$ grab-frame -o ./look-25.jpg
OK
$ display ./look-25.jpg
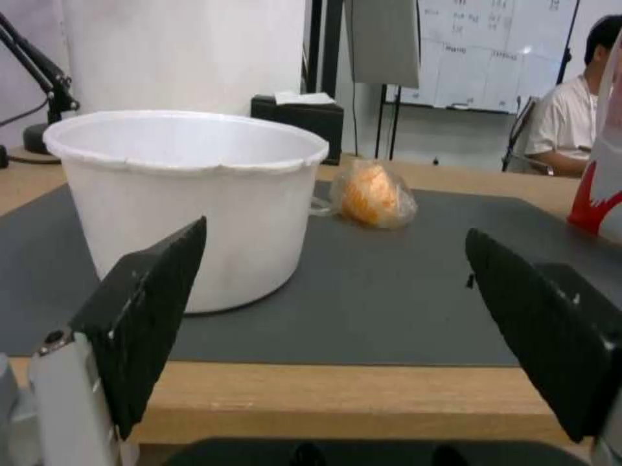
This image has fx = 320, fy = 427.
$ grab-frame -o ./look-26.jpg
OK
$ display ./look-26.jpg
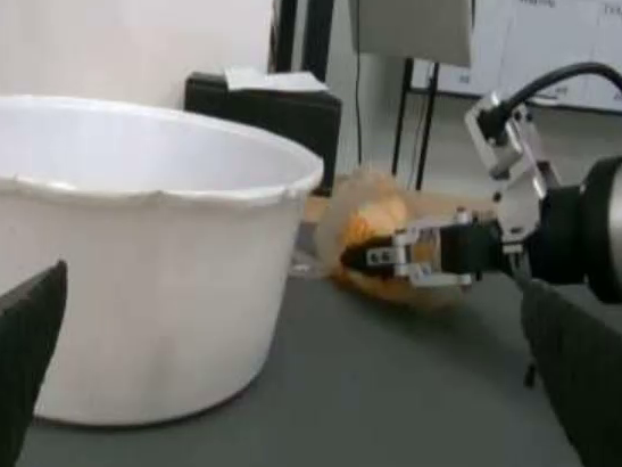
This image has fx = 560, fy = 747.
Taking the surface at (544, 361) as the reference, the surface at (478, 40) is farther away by 277.6 cm.
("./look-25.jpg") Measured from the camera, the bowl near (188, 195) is 19.8 cm away.
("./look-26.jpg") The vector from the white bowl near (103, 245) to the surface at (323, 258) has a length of 26.7 cm.
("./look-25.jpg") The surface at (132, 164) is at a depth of 18.7 cm.
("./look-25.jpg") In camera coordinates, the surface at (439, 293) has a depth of 31.0 cm.
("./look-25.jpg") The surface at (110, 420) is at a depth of 7.1 cm.
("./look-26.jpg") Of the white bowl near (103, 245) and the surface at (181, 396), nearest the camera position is the white bowl near (103, 245).
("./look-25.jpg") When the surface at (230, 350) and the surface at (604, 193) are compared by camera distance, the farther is the surface at (604, 193).
